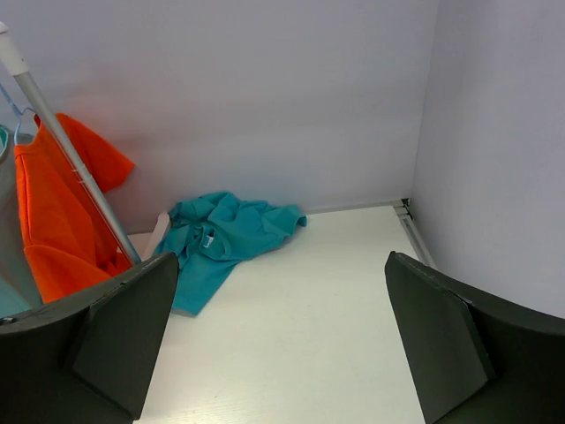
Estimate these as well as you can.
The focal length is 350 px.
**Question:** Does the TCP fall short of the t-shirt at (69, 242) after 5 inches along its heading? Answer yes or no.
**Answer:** Yes

